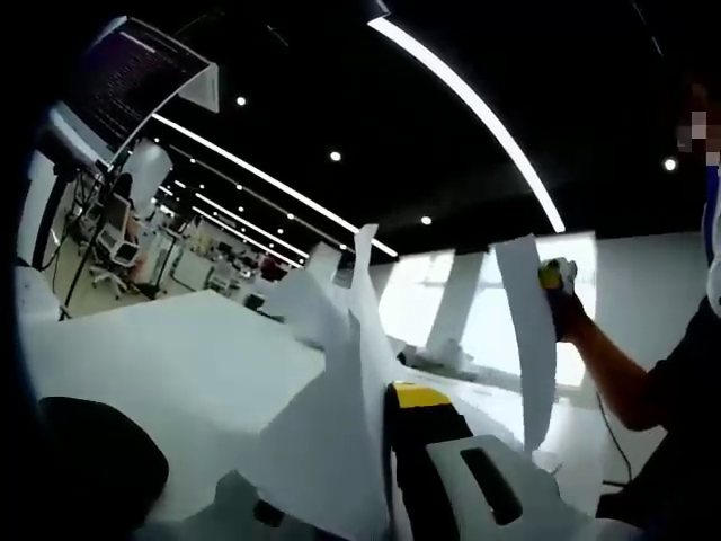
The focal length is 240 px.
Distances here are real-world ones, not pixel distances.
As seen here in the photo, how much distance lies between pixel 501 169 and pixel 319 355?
268.8cm

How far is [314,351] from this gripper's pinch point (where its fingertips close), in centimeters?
67.6

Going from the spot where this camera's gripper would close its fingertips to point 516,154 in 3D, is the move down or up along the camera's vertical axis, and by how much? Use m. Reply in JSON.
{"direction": "up", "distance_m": 1.034}

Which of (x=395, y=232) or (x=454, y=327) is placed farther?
(x=395, y=232)

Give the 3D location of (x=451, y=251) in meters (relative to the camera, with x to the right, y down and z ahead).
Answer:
(1.289, -0.356, 4.256)

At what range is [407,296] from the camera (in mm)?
4597

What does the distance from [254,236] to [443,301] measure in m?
5.316

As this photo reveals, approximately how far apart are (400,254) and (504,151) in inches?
141.26

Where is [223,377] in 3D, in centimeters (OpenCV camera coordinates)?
(-18.8, 12.6, 21.6)

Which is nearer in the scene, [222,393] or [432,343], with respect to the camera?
[222,393]

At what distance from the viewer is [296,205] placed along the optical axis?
198.16 inches

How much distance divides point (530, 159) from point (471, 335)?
7.691 feet

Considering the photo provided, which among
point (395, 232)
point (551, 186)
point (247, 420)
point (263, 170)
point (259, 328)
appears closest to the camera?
point (247, 420)

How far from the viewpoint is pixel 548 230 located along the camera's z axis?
2.800 metres

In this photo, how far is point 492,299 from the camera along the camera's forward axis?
120.06 inches

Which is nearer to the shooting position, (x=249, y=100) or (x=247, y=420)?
(x=247, y=420)

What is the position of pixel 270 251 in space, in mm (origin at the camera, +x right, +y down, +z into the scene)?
(-3054, -533, 6062)

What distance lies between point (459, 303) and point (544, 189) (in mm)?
2180

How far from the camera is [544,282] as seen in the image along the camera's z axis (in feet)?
0.888

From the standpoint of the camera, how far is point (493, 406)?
29.57 inches

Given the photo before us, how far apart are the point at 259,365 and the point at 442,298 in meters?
3.725

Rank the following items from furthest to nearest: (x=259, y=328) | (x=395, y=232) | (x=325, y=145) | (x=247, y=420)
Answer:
1. (x=395, y=232)
2. (x=325, y=145)
3. (x=259, y=328)
4. (x=247, y=420)

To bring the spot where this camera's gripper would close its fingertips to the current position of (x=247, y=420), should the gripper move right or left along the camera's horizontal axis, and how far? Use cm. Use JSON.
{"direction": "left", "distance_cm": 11.9}

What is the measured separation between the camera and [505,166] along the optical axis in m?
2.250

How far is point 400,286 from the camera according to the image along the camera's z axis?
494.9 centimetres

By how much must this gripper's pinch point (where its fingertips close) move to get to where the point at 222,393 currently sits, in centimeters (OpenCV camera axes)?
(-15.9, 7.4, 5.2)

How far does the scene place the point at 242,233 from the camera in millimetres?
5829
